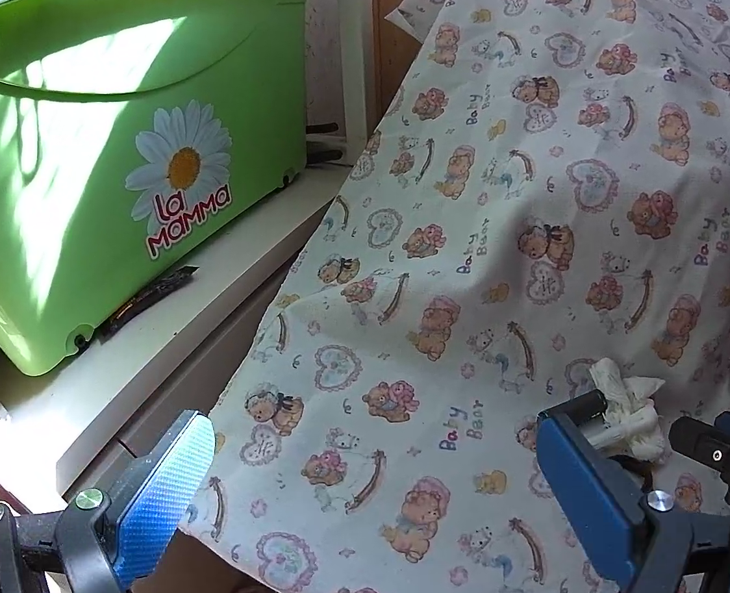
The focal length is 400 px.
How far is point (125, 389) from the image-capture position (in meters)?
0.234

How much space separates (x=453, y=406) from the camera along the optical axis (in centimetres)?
23.6

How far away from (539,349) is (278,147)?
0.326 meters

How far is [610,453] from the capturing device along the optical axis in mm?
195

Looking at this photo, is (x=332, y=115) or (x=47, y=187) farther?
(x=332, y=115)

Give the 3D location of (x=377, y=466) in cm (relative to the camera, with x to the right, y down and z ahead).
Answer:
(0.6, 9.4, 20.8)

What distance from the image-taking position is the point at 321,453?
0.711 feet

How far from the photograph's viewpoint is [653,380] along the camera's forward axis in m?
0.206

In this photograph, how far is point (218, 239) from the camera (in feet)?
1.214

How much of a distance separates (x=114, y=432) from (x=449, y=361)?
9.41 inches

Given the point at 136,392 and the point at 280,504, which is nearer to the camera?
the point at 280,504

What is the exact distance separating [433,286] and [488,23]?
24.7cm

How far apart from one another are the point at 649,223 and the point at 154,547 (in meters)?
0.270

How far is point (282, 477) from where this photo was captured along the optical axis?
203 mm

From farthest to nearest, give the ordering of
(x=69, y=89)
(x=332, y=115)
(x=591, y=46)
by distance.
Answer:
(x=332, y=115)
(x=591, y=46)
(x=69, y=89)

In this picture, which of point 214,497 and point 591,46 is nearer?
point 214,497

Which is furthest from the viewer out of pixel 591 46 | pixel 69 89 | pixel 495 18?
pixel 495 18

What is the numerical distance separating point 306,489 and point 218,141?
0.284 m

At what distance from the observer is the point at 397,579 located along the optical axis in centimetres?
15.7

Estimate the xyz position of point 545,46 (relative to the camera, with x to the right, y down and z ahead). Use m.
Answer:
(0.142, -0.198, 0.247)

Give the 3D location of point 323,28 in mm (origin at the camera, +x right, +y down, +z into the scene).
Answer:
(-55, -341, 423)

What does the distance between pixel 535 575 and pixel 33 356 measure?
1.132 ft

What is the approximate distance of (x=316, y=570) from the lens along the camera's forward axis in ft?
0.529
